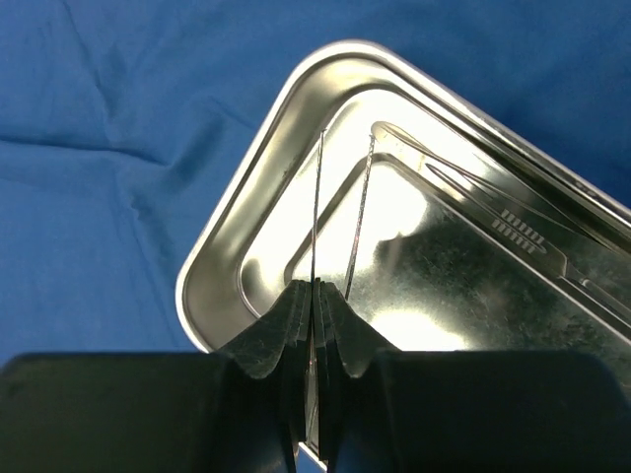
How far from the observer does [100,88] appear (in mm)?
240

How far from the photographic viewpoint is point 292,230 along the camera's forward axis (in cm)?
20.7

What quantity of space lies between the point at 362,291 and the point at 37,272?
259mm

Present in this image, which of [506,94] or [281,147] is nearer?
[506,94]

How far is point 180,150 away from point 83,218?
0.10 m

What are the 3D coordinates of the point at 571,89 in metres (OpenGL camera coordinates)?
(0.101, 0.057, -0.151)

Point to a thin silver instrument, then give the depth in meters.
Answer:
[316,196], 0.198 meters

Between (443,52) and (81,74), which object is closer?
(443,52)

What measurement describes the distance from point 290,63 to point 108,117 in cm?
12.6

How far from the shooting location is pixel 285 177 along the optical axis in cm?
20.1

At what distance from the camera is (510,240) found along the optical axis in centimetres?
16.8

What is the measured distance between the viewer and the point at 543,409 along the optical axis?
0.03 metres

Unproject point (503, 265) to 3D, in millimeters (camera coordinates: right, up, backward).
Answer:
(84, -13, -170)

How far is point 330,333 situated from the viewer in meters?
0.09

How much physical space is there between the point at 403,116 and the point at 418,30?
0.124 feet

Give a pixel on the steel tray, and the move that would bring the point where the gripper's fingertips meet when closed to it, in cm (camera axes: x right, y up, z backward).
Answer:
[227,217], offset (-4.1, 2.8, -5.0)

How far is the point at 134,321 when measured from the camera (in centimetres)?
26.5

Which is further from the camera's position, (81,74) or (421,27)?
(81,74)

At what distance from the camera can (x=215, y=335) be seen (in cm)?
20.6
